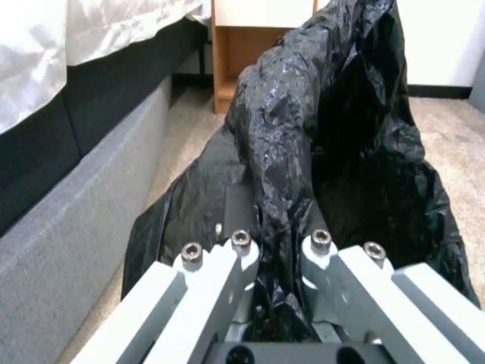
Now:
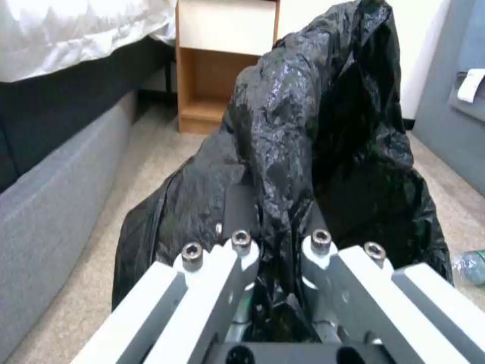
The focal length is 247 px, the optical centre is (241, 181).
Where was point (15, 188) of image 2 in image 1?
[80, 168]
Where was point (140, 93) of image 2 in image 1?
[175, 78]
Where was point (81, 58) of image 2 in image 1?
[130, 39]
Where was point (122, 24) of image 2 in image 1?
[164, 3]
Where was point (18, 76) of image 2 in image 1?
[81, 59]
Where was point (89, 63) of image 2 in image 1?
[136, 46]
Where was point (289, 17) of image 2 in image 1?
out of view
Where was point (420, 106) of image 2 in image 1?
[478, 71]
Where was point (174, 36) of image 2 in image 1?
[209, 15]
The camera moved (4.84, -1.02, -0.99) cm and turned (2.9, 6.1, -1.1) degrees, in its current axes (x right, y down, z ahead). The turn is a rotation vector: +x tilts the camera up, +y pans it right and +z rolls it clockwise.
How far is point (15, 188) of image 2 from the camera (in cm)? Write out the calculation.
Same point in image 1: (80, 168)
Lens distortion: small
Corrected for the turn = (80, 168) rotated by (-2.9, -6.1, 1.1) degrees = (40, 176)
Shift in x = 40 − 15 = 25 px
Pixels from centre = 40 − 241 = -201 px
Depth = (focal length × move right − pixels from centre × move ahead) / shift = (247 × 4.84 − (-201) × (-0.99)) / 25 = (1195.48 − 198.99) / 25 = 996.49 / 25 = 39.9 cm
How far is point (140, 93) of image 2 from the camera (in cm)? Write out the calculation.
Same point in image 1: (175, 78)
Lens distortion: small, but non-square pixels can throw off triangulation
Depth ≈ 135.1 cm
